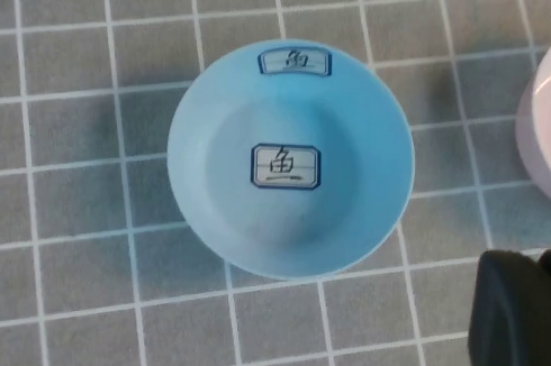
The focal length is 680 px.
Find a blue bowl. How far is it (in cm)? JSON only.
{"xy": [290, 159], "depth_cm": 39.9}
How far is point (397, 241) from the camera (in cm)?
39.8
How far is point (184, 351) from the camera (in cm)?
36.9
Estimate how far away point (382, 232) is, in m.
0.36
